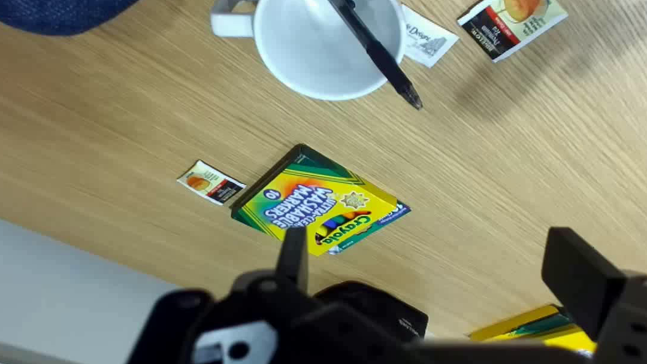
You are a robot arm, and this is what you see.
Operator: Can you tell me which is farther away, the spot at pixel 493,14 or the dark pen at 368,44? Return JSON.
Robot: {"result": "spot at pixel 493,14"}
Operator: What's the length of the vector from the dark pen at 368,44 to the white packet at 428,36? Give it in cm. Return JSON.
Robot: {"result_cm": 9.9}
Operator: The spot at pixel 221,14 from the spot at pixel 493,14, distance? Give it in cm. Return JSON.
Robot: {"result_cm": 20.7}
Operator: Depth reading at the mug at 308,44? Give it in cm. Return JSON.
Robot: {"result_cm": 32.8}
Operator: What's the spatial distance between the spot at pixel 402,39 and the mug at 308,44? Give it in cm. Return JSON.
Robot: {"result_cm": 8.2}
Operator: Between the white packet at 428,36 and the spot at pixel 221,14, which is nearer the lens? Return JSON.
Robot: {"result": "spot at pixel 221,14"}
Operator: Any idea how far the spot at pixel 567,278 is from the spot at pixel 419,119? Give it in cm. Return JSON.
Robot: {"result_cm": 31.3}
